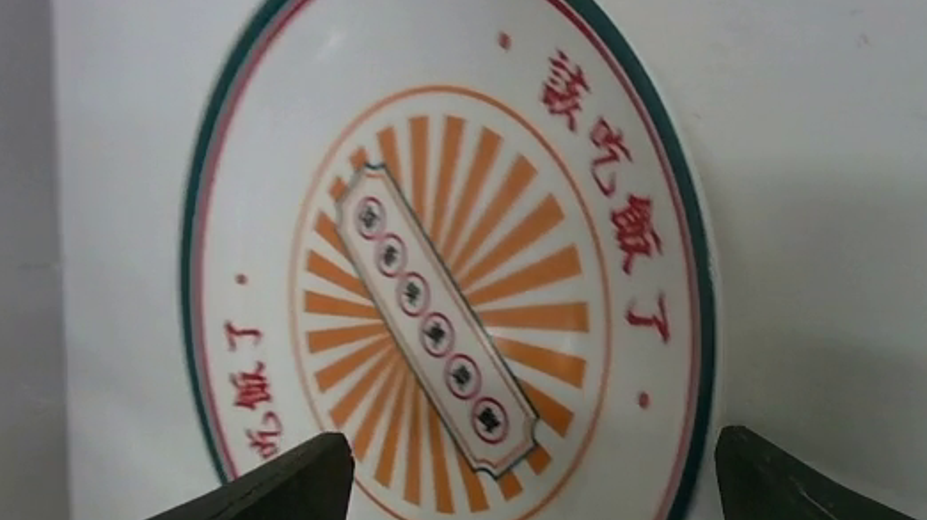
Measured from the fingertips, the yellow patterned plate seen at <450, 258> is 2.1 in away.
